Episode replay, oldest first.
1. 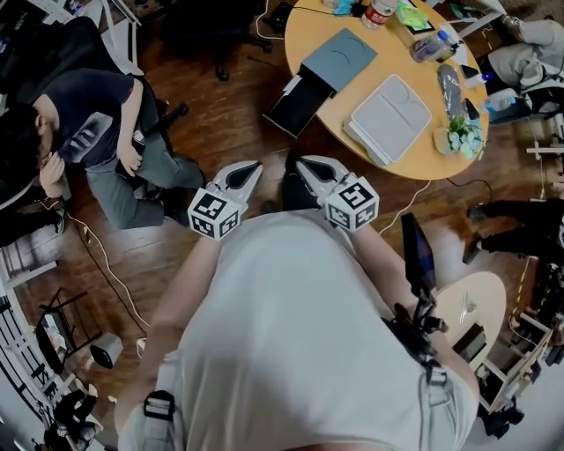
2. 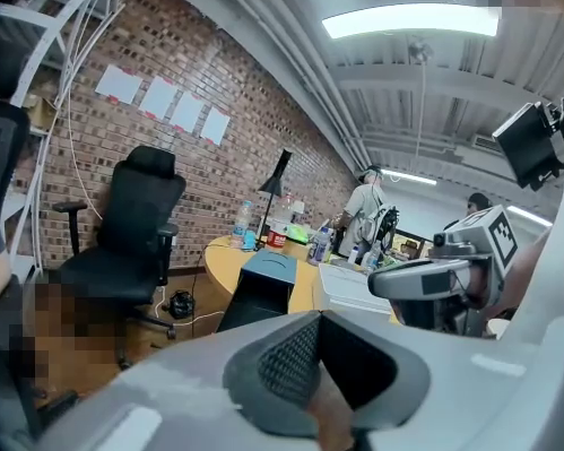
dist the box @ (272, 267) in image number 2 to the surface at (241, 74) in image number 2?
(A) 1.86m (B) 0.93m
(A) 1.86m
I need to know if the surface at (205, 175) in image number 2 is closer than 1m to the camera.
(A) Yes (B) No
(B) No
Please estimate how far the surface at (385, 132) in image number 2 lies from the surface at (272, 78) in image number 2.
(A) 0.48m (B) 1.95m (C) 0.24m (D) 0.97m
(B) 1.95m
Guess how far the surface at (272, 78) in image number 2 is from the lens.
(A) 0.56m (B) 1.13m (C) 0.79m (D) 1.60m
(D) 1.60m
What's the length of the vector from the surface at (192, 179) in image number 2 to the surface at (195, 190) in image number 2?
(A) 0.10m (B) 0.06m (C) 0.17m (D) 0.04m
(A) 0.10m
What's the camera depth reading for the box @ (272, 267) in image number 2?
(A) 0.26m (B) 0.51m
(B) 0.51m
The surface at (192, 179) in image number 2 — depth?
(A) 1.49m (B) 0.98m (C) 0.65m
(A) 1.49m
